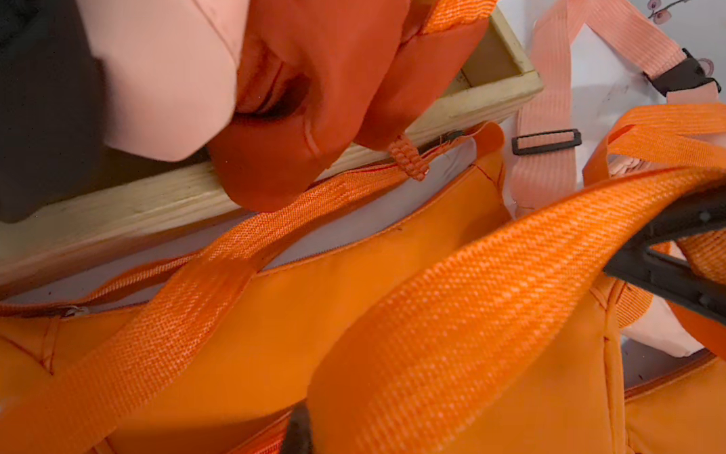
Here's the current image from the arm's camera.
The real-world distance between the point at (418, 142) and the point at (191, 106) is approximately 21 centimeters.
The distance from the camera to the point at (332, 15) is 11 centimeters.
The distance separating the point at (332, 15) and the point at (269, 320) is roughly 14 centimeters.
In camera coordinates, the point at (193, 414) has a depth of 19 centimeters.
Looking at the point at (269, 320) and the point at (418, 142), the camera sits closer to the point at (269, 320).
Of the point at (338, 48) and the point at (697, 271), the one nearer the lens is the point at (338, 48).
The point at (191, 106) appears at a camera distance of 10 centimeters.
